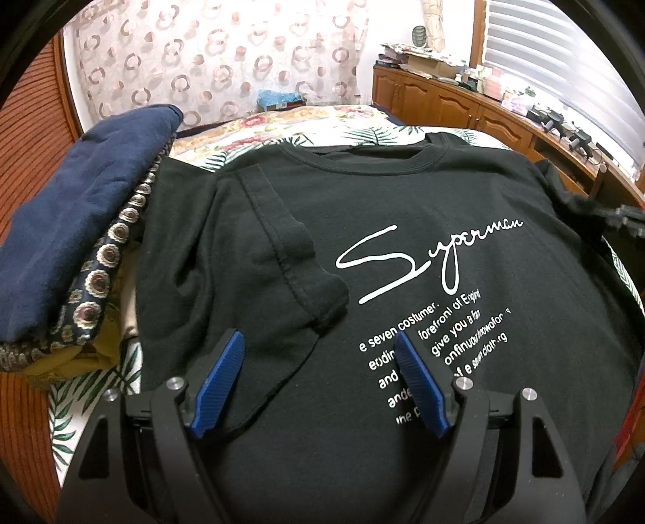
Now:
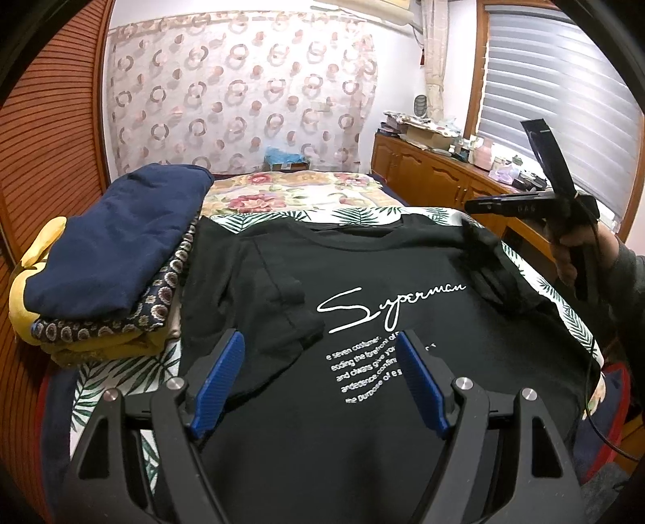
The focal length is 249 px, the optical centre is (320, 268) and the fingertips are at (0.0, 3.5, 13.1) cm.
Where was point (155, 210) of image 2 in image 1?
[100, 164]
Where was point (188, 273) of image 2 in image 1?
[144, 239]
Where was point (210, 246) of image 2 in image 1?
[172, 193]
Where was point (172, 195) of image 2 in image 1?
[121, 140]
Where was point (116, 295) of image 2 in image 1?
[24, 306]
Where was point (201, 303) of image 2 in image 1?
[158, 280]
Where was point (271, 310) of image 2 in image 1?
[264, 278]
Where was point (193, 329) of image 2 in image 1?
[146, 328]
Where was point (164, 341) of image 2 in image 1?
[119, 345]
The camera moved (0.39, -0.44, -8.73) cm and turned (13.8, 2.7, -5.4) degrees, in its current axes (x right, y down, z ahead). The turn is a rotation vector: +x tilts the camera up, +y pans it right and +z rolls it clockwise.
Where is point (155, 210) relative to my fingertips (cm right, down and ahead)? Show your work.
In image 1: (100, 164)
Lens distortion: too large to triangulate
Estimated depth ≈ 22.7 cm
Right of the camera ≈ -18.3 cm
Down from the camera ≈ -6.5 cm
Offset = (right, down, depth) - fingertips = (-18.3, -6.5, 22.7) - (0.0, 3.5, 13.1) = (-18.3, -10.0, 9.6) cm
Would closing now pinch that exact spot? no
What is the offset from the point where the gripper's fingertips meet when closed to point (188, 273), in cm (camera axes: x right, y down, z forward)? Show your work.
In image 1: (144, 239)
Lens distortion: too large to triangulate
Estimated depth ≈ 22.1 cm
Right of the camera ≈ -12.9 cm
Down from the camera ≈ 0.5 cm
Offset = (right, down, depth) - fingertips = (-12.9, 0.5, 22.1) - (0.0, 3.5, 13.1) = (-12.9, -3.0, 9.0) cm
Would closing now pinch that exact spot? no
